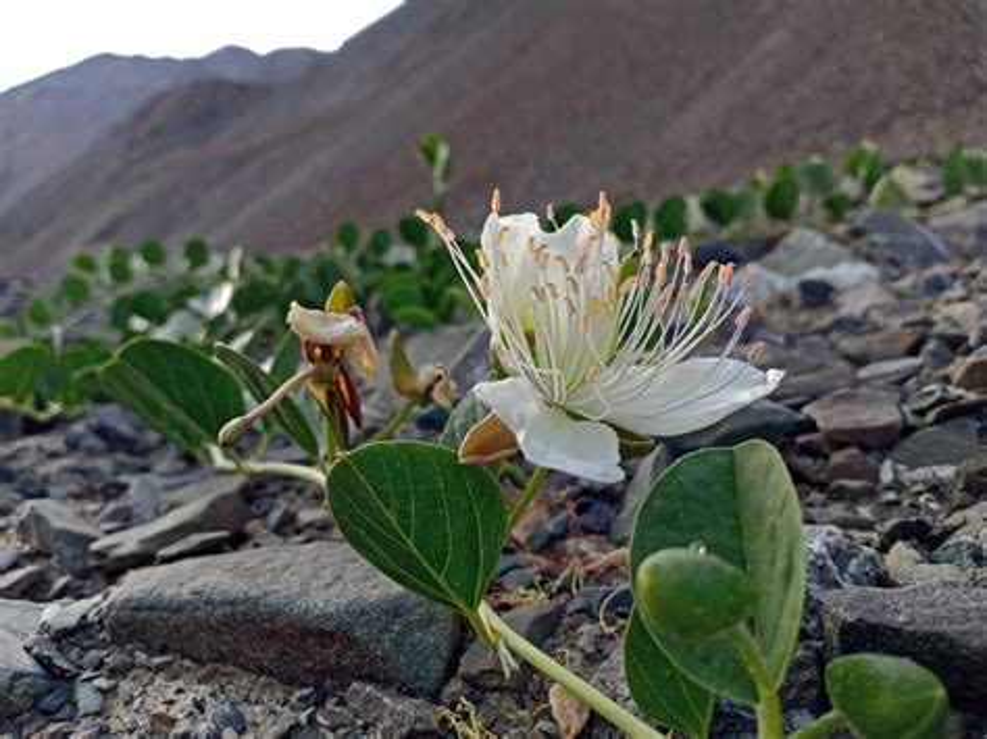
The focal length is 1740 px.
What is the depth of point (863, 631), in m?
0.30
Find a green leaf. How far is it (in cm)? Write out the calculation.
Pixel: (744, 540)
Edges: (717, 450), (754, 702)
Apparent size = √((754 - 717)² + (702 - 450)²) = 255 px
Actual size ≈ 4.2 cm
Distance from the camera = focal length × actual size / apparent size = 1740 × 4.2 / 255 = 28.7 cm
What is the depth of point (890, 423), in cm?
43.4
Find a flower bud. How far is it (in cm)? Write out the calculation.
Pixel: (692, 594)
Edges: (636, 583), (754, 600)
Apparent size = √((754 - 636)² + (600 - 583)²) = 119 px
Actual size ≈ 1.7 cm
Distance from the camera = focal length × actual size / apparent size = 1740 × 1.7 / 119 = 24.9 cm
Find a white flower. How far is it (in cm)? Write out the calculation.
Pixel: (598, 340)
Edges: (423, 215), (740, 406)
Apparent size = √((740 - 423)² + (406 - 215)²) = 370 px
Actual size ≈ 7.2 cm
Distance from the camera = focal length × actual size / apparent size = 1740 × 7.2 / 370 = 33.9 cm
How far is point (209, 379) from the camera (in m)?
0.44
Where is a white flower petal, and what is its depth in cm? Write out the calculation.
Pixel: (694, 396)
Edges: (609, 421), (783, 373)
Apparent size = √((783 - 609)² + (421 - 373)²) = 180 px
Actual size ≈ 3.5 cm
Distance from the camera = focal length × actual size / apparent size = 1740 × 3.5 / 180 = 33.8 cm
